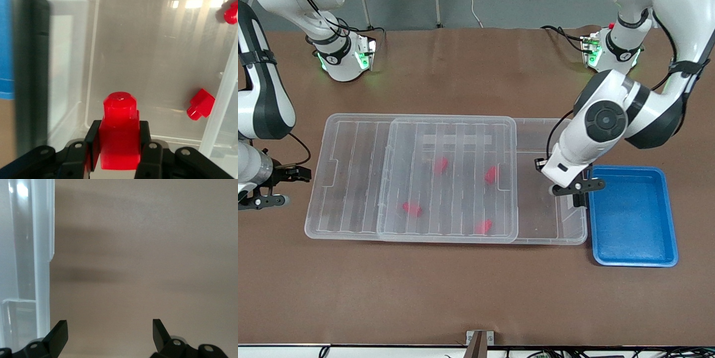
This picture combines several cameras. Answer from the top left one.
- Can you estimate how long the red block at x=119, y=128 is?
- 6.0 centimeters.
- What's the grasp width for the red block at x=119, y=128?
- Roughly 3.0 centimeters.
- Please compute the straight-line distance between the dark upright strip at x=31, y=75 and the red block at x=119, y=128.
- Straight line: 9.6 centimeters.
